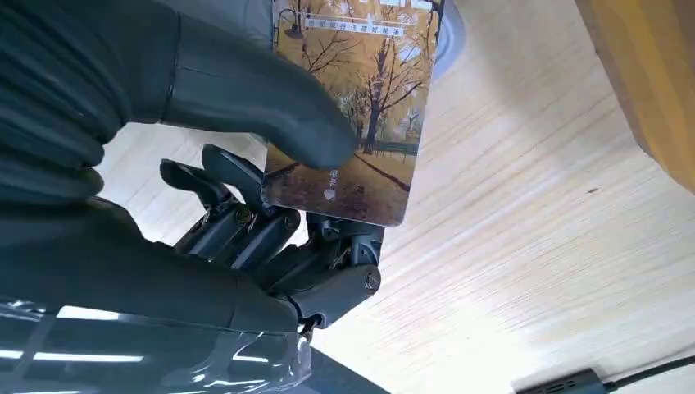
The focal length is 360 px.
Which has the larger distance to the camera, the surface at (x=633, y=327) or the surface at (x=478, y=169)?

surface at (x=633, y=327)

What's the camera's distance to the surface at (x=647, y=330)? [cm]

26.1

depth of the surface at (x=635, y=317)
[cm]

25.2

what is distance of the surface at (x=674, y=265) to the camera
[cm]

22.4

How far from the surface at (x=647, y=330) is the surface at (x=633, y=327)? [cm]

1.3

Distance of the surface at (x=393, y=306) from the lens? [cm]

24.7

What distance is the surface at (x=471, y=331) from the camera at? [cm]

26.2

